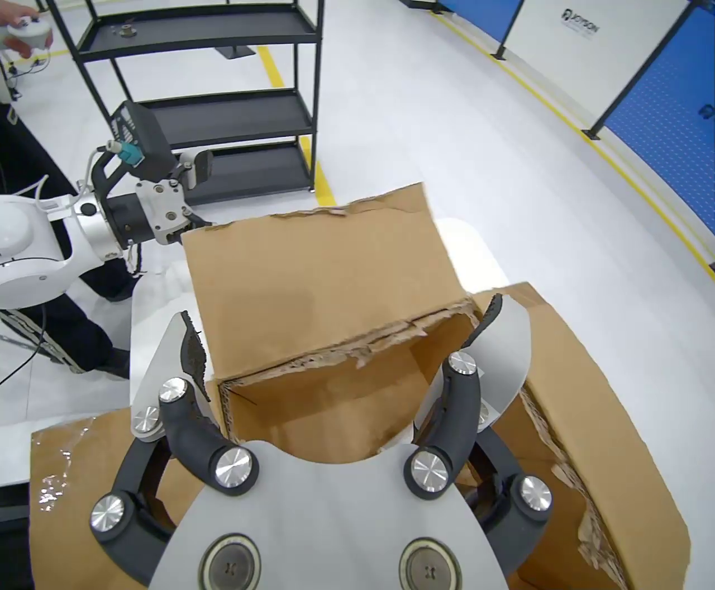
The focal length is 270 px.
Operator: What's the depth of the spot at pixel column 304, row 182 in this frame? Roughly is fine.
Robot: About 1.4 metres.
Operator: i need the depth for the spot at pixel column 442, row 179
Roughly is fine.
Robot: About 1.6 metres.
Operator: Calculate the distance from the spot at pixel column 552, row 56 to the spot at pixel column 426, row 90. Roughly is fine.
Robot: About 1.3 metres.
Operator: Compute the depth of the spot at pixel column 296, row 103 in camera coordinates. Roughly is fine.
Robot: About 1.2 metres.
Operator: Where along the depth axis is the spot at pixel column 426, row 90, counting from the camera? Roughly is fine.
Robot: About 2.0 metres.
Operator: Camera distance of the spot at pixel column 339, row 50? Roughly is fine.
Robot: About 2.2 metres.
